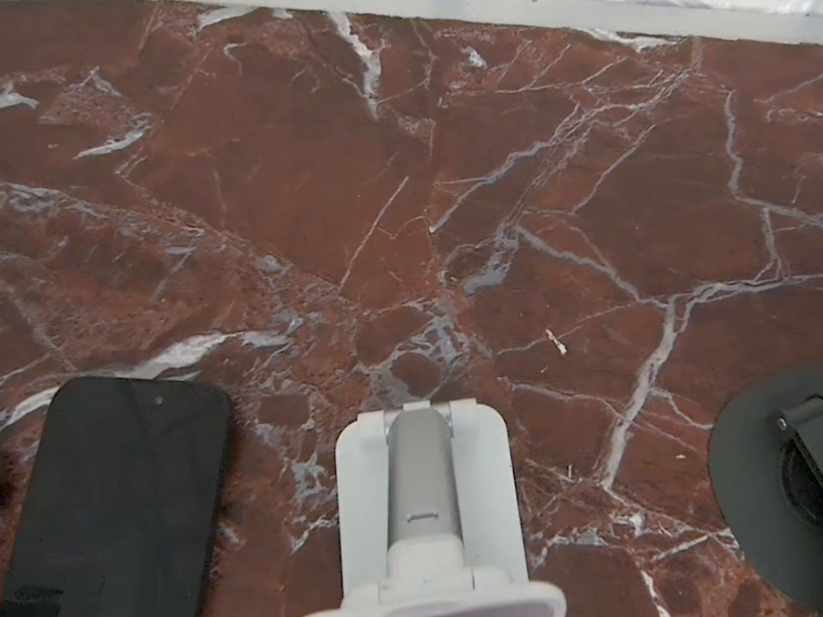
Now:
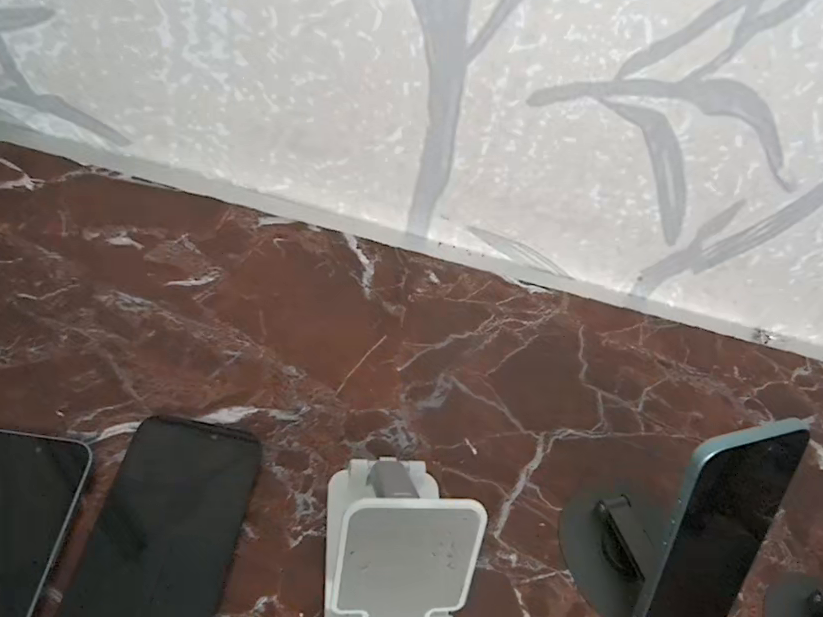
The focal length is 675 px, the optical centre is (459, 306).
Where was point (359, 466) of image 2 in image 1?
[372, 424]
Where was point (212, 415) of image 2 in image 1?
[161, 358]
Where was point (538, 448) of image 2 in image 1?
[667, 326]
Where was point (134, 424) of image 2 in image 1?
[52, 392]
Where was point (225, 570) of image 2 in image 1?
[199, 602]
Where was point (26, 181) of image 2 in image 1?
out of view
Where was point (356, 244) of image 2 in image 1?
[350, 27]
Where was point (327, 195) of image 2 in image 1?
out of view
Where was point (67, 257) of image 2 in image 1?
out of view
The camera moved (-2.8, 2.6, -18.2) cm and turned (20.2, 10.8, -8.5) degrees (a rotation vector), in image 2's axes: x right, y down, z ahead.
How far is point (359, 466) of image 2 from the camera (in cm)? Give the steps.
Match in image 1: (372, 424)
Lens distortion: small, but non-square pixels can throw off triangulation
Depth ≈ 38.6 cm
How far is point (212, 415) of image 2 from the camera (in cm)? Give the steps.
Match in image 1: (161, 358)
Lens distortion: small
Without the rotation = (161, 358) rotated by (-20.2, -10.8, 8.5) degrees = (-70, 569)
Disparity in x = -70 - 212 = -282 px
Pixels from centre = -70 - 459 = -529 px
Depth = (focal length · move right - pixels from centre · move ahead) / disparity = (675 · (-2.8) - (-529) · (-18.2)) / (-282) = (-1890 - 9627.8) / (-282) = -11517.8 / (-282) = 40.8 cm
